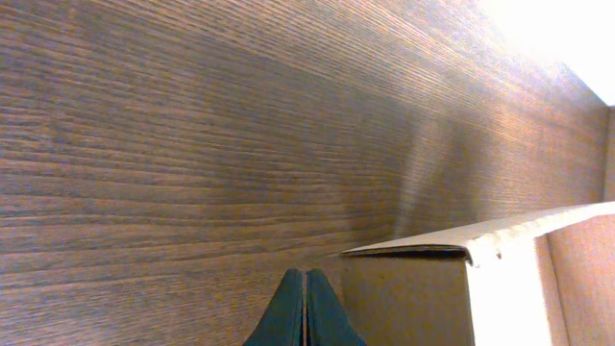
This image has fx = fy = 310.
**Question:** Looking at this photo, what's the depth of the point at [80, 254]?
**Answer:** 115 mm

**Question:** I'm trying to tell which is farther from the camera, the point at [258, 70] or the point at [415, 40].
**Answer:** the point at [415, 40]

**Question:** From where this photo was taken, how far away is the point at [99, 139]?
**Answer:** 117 mm

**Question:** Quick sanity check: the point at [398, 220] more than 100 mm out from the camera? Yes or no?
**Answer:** yes

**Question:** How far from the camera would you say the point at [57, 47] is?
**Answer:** 109 mm

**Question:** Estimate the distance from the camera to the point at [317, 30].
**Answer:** 179 mm

